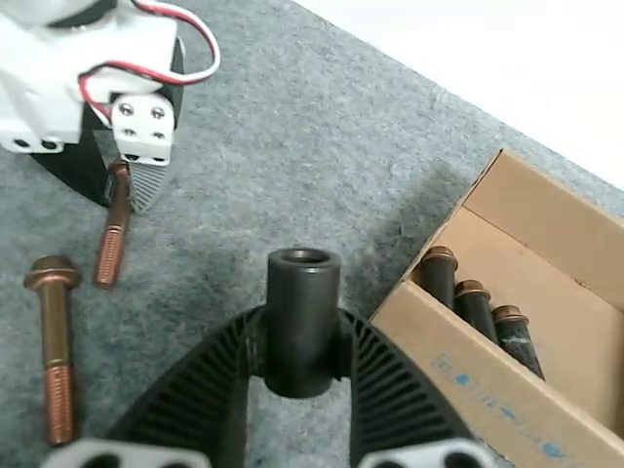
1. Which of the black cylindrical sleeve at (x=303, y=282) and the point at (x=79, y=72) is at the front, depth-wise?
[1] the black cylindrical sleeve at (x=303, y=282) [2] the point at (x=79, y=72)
[1]
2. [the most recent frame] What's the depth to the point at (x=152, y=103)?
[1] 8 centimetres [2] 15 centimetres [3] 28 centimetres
[2]
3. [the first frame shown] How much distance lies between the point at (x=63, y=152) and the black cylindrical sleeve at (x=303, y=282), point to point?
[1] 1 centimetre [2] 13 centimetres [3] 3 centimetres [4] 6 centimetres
[2]
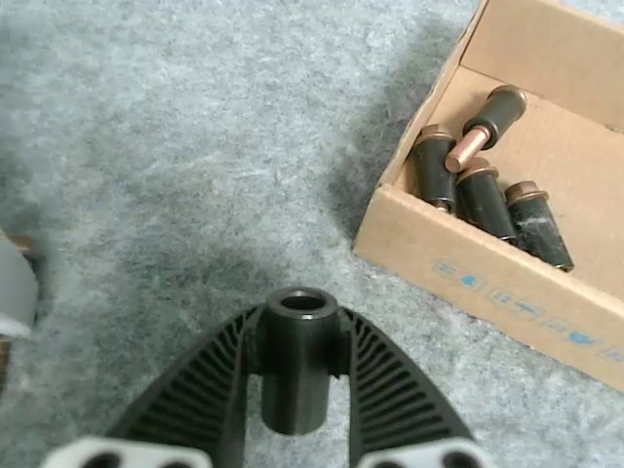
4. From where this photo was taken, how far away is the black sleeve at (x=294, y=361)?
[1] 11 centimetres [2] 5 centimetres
[1]
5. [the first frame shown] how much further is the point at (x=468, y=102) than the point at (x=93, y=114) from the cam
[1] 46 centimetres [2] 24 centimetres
[2]
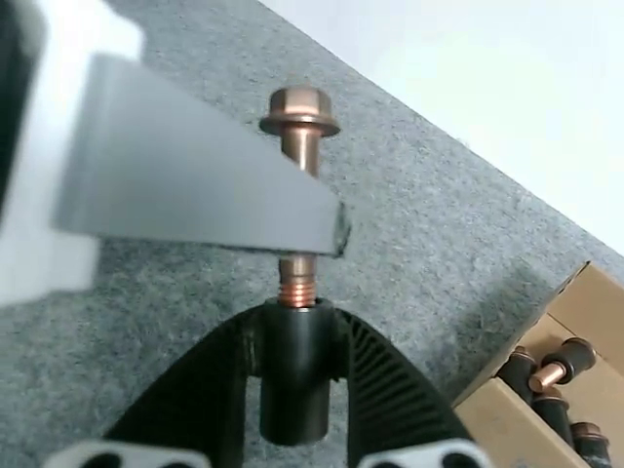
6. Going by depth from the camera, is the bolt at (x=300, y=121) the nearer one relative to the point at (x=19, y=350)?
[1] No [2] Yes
[2]
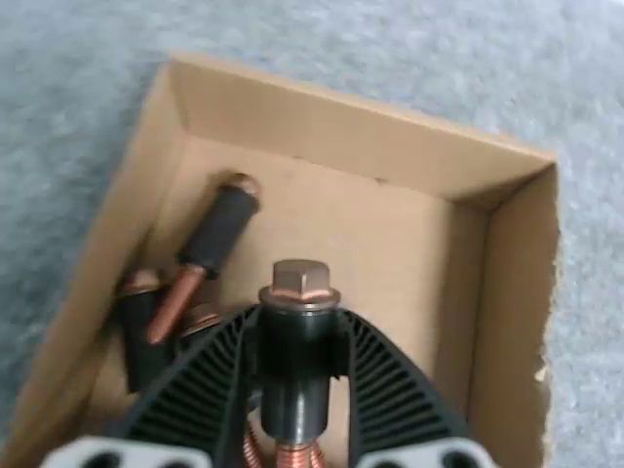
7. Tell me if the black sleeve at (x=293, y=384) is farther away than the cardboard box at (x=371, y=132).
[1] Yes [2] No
[2]
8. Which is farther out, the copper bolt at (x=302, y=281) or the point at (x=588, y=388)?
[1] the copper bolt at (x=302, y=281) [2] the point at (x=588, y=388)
[2]
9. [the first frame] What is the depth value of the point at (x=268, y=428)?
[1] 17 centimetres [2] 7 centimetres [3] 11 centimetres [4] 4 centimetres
[1]
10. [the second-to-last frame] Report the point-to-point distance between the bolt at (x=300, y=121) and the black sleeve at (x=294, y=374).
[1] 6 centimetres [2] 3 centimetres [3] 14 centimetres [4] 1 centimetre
[1]
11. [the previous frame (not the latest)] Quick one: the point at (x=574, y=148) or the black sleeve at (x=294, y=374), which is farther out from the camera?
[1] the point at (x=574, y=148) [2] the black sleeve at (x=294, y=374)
[1]
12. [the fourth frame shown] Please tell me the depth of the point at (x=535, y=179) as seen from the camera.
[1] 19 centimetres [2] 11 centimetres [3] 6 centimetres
[1]
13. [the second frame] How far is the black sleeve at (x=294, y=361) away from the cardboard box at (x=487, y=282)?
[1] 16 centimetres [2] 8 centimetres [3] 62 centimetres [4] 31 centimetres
[2]
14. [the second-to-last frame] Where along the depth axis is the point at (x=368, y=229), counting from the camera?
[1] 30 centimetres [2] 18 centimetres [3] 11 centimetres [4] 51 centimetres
[1]
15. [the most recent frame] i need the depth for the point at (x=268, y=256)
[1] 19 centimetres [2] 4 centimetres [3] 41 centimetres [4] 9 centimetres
[1]
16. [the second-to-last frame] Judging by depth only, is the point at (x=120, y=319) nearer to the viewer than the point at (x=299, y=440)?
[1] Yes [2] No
[2]
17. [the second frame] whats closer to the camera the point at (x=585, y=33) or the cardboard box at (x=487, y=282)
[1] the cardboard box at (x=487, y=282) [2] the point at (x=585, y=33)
[1]
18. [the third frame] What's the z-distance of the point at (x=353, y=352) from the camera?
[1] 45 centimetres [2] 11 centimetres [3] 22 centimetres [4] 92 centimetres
[2]
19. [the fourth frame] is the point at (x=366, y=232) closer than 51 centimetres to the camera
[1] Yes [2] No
[1]
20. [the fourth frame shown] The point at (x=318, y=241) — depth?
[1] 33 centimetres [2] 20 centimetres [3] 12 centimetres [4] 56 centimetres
[2]
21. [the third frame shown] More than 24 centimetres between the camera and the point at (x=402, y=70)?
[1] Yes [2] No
[1]
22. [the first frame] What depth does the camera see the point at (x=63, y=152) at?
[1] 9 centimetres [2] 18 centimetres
[2]
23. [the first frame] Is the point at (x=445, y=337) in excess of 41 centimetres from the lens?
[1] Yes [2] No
[2]
